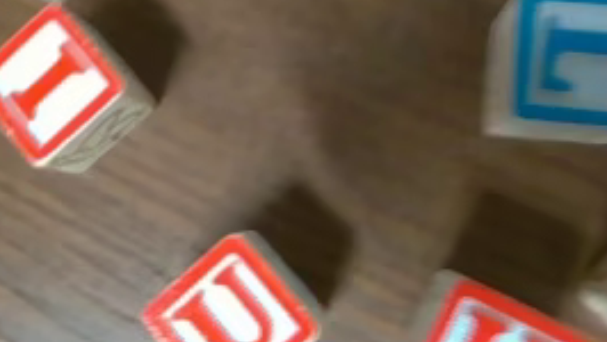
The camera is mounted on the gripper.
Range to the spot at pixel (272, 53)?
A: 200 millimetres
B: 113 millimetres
A
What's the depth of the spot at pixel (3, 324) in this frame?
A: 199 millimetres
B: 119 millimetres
A
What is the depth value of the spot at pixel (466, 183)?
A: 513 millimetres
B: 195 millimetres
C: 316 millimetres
B
